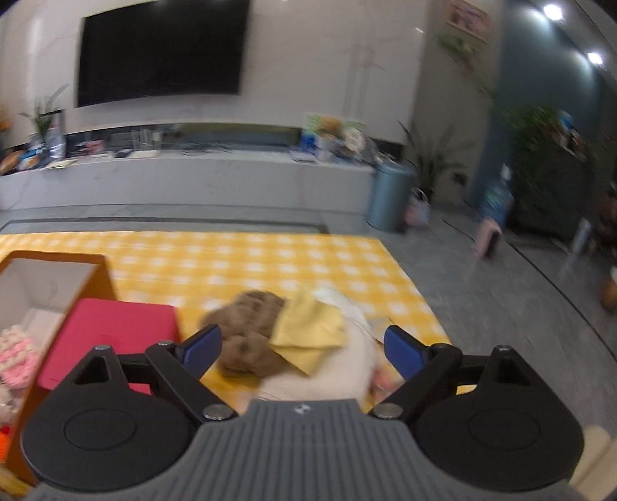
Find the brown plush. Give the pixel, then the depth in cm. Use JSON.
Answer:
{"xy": [251, 332], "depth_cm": 32.7}

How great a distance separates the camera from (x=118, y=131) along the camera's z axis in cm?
152.1

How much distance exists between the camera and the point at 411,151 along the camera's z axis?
187.6 centimetres

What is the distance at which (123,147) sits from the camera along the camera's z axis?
1560 mm

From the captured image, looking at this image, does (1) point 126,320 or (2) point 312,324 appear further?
(2) point 312,324

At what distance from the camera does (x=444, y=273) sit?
1.35m

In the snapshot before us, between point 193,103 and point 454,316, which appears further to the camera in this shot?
point 193,103

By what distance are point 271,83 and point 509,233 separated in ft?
7.21

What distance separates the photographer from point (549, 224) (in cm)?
201.9

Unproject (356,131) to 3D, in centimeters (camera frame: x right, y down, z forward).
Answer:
(33.8, -82.3, 172.5)

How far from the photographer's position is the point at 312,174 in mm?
1655

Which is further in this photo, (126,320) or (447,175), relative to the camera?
(447,175)

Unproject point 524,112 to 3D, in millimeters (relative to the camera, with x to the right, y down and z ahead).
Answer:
(1818, -1212, 1627)

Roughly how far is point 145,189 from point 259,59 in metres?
1.05

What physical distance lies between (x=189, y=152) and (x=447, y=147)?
5.964ft

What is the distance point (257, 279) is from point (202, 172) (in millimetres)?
1305

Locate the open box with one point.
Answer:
(50, 278)

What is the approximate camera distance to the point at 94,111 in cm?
139.5

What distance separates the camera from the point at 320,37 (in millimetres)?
1396
